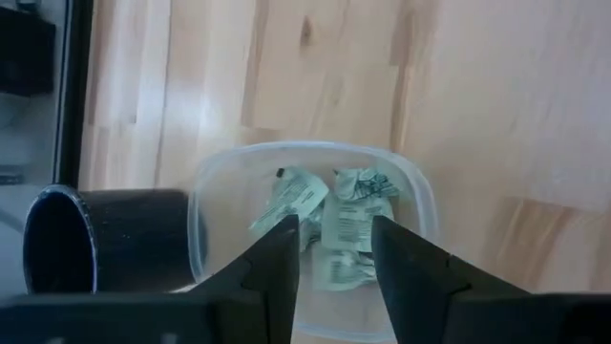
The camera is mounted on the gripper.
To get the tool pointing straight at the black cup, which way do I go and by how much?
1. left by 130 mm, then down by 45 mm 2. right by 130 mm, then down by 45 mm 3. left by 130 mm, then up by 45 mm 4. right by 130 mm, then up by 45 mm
1.
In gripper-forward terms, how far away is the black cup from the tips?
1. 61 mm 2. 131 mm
1.
